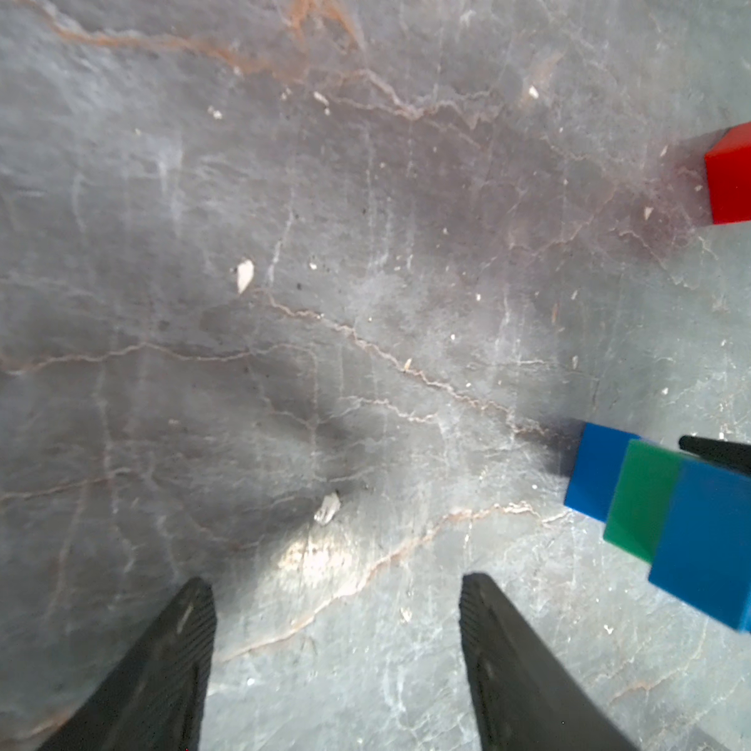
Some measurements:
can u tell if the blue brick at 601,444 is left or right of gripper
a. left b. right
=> b
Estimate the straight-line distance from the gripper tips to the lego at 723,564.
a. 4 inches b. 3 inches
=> a
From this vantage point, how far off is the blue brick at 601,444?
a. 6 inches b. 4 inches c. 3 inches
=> a
